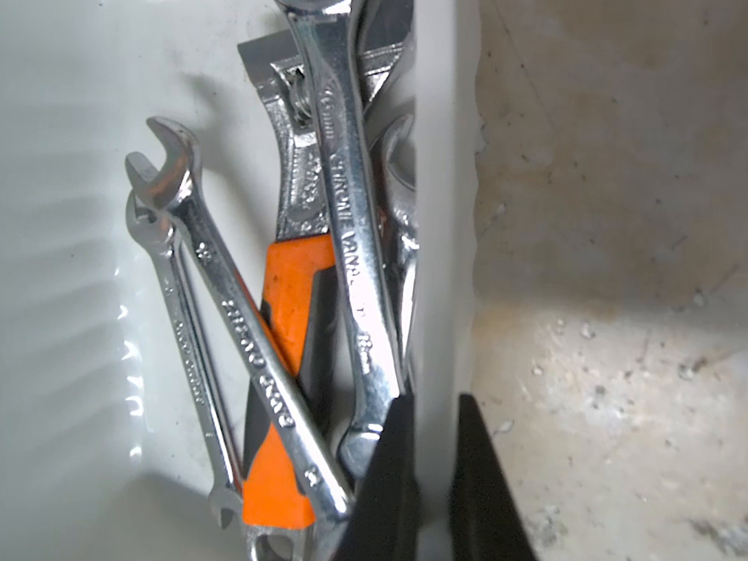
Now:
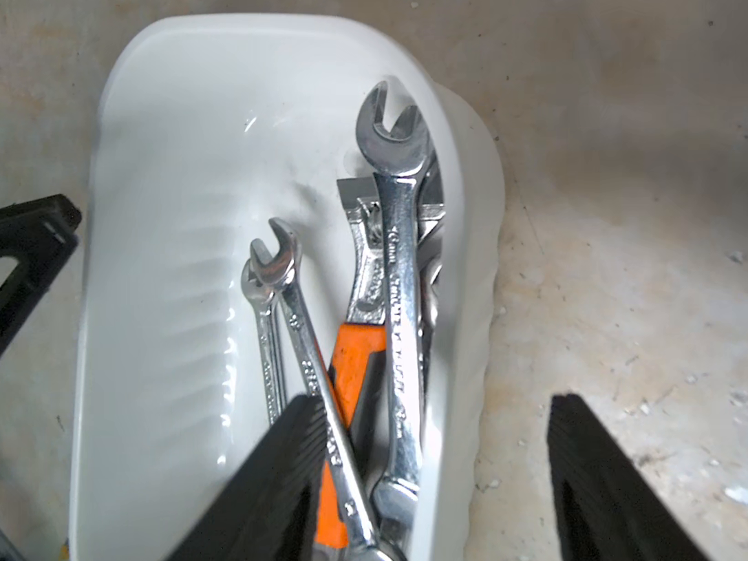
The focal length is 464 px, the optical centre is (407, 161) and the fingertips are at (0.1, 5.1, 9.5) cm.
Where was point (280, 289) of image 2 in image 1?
[177, 212]
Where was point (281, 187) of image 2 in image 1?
[165, 84]
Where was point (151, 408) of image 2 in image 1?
[17, 403]
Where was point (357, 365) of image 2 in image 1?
[298, 292]
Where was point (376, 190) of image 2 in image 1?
[296, 44]
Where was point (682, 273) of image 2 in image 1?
[745, 117]
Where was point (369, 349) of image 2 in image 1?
[313, 268]
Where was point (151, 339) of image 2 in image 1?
out of view
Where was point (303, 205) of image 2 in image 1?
[199, 103]
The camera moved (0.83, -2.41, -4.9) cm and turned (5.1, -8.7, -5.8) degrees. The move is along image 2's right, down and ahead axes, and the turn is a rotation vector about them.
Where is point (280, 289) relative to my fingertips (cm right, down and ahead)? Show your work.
Same point in image 1: (177, 212)
Lens distortion: small, but non-square pixels can throw off triangulation
Depth by eye ≈ 19.9 cm
Right of the camera ≈ -5.5 cm
Down from the camera ≈ 5.1 cm
From the fingertips = (right, down, depth) − fingertips = (-5.5, 5.1, 19.9) − (0.1, 5.1, 9.5) = (-5.6, 0.0, 10.4) cm
Between the fingers? no
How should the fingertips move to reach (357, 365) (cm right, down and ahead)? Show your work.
Same point in image 1: (298, 292)
Lens distortion: small, but non-square pixels can throw off triangulation
Depth by eye ≈ 17.7 cm
Right of the camera ≈ -1.9 cm
Down from the camera ≈ 7.3 cm
From the fingertips = (right, down, depth) − fingertips = (-1.9, 7.3, 17.7) − (0.1, 5.1, 9.5) = (-2.0, 2.2, 8.2) cm
Between the fingers? no
